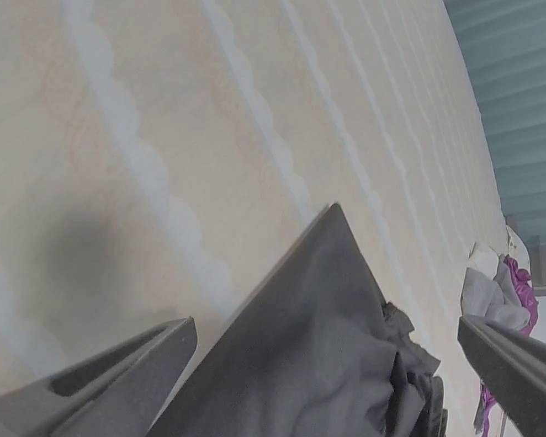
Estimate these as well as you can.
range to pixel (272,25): 0.17 m
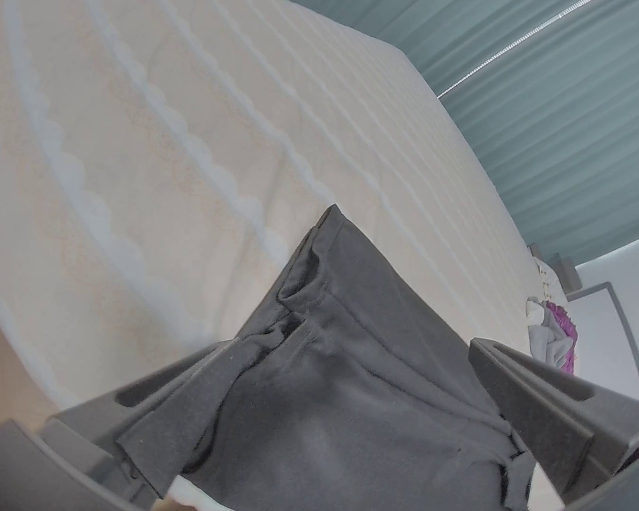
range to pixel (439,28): 0.96 m
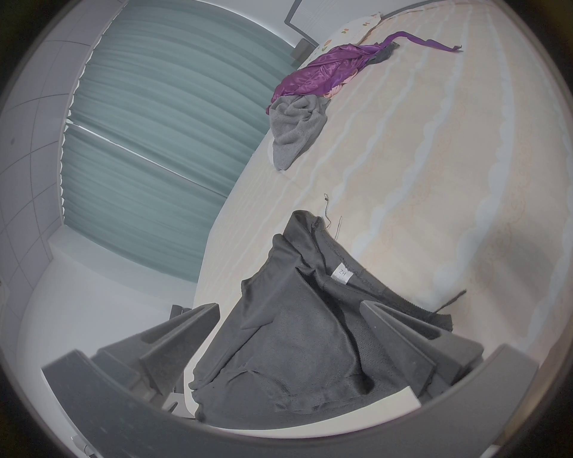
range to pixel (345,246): 0.16 m
